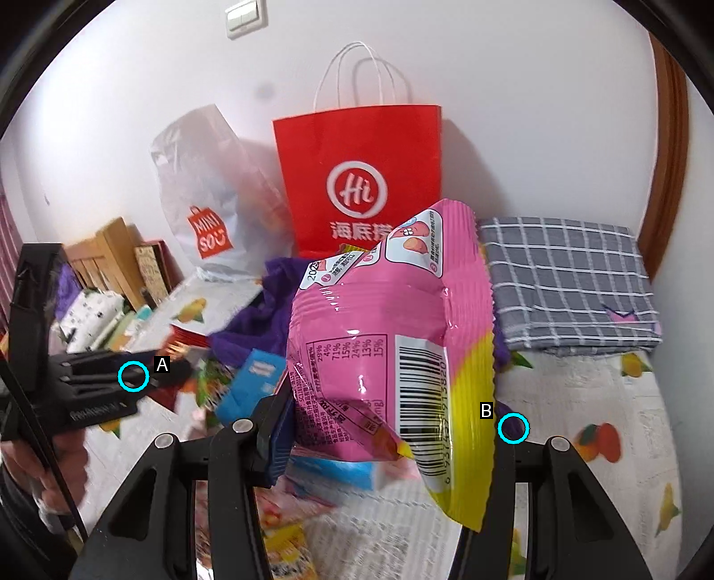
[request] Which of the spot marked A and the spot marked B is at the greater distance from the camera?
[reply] The spot marked B.
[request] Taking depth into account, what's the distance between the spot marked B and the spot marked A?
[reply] 12.5 inches.
